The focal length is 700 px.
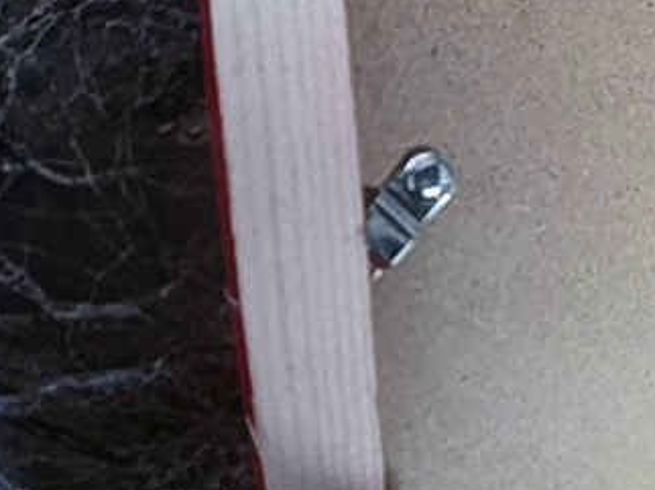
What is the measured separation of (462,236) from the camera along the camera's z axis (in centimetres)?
9.6

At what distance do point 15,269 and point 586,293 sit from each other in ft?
0.276

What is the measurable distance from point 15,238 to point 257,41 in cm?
4.5

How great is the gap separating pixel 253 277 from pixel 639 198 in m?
0.062

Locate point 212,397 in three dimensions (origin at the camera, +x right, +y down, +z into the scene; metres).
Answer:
(-0.017, 0.023, 0.102)

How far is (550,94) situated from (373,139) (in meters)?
0.027

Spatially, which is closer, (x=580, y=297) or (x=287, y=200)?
(x=287, y=200)

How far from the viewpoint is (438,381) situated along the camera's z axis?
0.099m

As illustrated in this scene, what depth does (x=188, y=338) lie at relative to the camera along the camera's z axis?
10.0 cm

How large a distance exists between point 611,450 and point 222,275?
2.77 inches

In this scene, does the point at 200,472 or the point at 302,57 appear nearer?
the point at 302,57

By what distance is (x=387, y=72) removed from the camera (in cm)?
9.0

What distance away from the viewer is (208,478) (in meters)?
0.105

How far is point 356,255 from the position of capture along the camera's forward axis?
0.081m

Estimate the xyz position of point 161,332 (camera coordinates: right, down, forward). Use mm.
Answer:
(-24, 13, 99)

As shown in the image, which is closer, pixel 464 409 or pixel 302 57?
pixel 302 57

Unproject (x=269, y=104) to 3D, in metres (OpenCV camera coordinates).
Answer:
(-0.007, -0.016, 0.077)

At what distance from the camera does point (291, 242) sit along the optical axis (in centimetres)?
8.0

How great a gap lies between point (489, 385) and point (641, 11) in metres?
0.062

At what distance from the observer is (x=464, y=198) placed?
9.5 cm

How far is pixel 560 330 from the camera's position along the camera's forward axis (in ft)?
0.335
